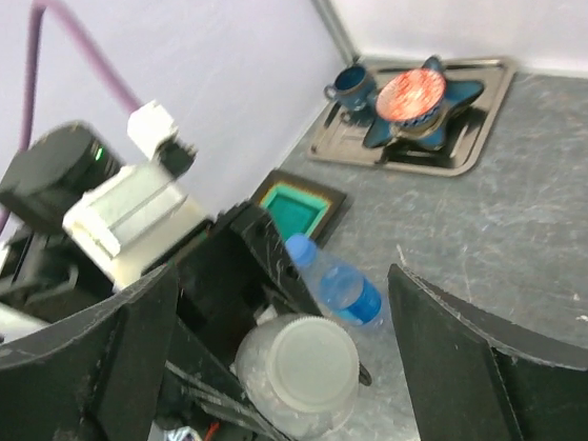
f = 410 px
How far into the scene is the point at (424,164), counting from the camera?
~69.2 centimeters

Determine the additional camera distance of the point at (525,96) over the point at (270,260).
~43.1 centimeters

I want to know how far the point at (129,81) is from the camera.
~70.2 centimeters

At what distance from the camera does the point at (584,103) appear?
~60.5 centimeters

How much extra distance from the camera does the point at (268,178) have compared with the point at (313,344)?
~68.8 centimeters

